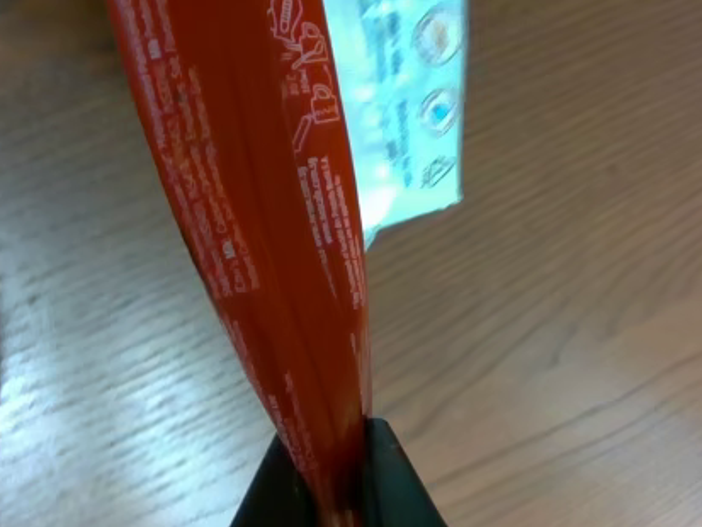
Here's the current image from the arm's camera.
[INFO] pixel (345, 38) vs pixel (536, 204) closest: pixel (345, 38)
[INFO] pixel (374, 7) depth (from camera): 0.127 m
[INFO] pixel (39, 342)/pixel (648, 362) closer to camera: pixel (39, 342)
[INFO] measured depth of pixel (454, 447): 0.260 m
